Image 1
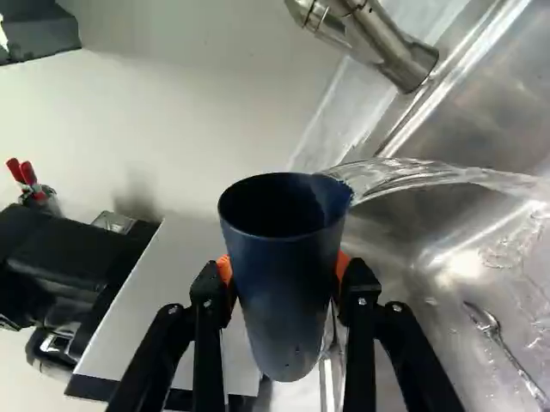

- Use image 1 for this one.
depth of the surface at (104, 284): 40.3 cm.
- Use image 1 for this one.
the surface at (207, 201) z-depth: 58.2 cm.
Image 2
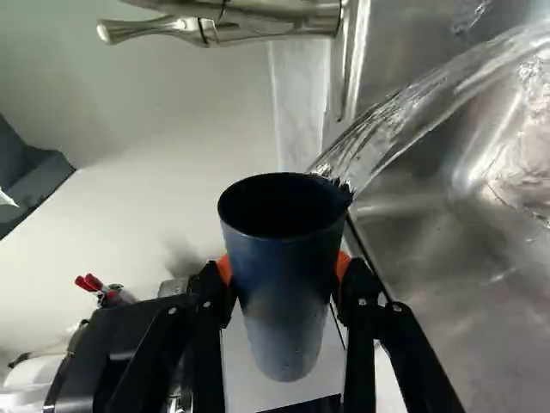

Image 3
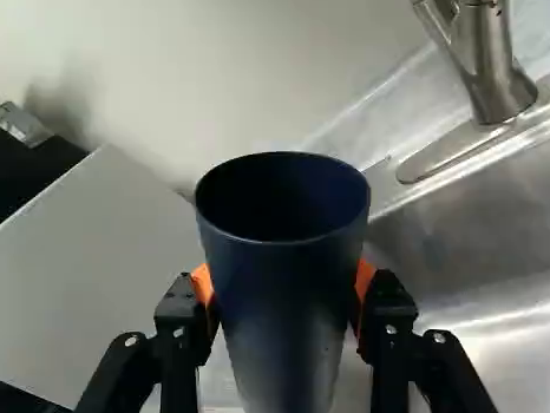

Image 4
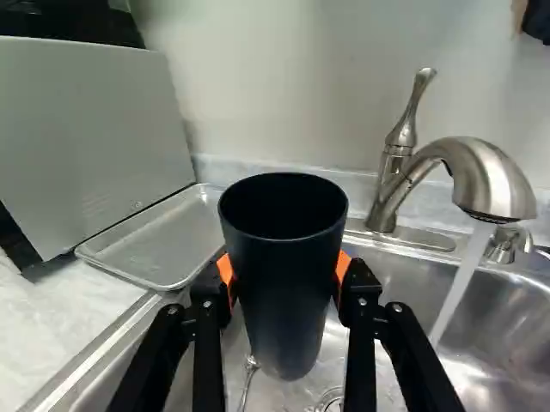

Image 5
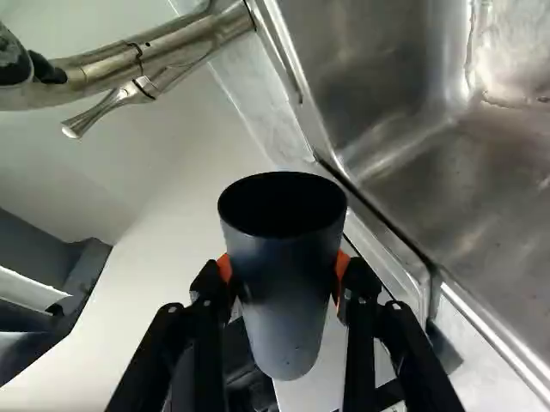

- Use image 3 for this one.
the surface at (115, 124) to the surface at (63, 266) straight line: 29.8 cm.
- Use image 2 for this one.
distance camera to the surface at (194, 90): 36.0 cm.
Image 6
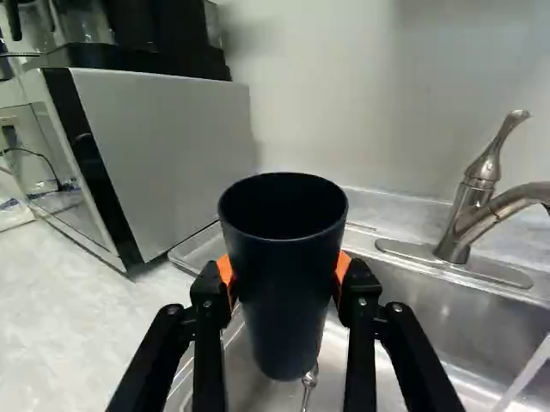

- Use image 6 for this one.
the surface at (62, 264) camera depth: 39.1 cm.
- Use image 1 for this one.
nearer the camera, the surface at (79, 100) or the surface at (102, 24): The surface at (102, 24).
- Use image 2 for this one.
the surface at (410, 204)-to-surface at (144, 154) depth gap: 10.6 cm.
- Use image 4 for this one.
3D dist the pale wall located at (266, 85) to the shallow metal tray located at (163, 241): 39.4 cm.
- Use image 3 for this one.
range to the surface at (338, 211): 13.3 cm.
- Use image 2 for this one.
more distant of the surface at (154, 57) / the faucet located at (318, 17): The surface at (154, 57).
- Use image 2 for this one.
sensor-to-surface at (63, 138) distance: 38.5 cm.
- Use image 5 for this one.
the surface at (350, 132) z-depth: 30.7 cm.
